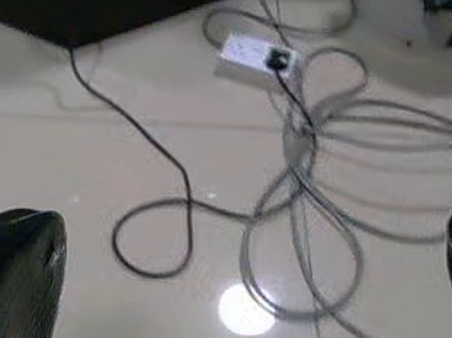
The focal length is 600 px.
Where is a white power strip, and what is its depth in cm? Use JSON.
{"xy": [253, 61], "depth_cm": 107.9}
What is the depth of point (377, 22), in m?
1.191
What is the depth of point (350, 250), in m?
0.897
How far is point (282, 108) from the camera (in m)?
1.065
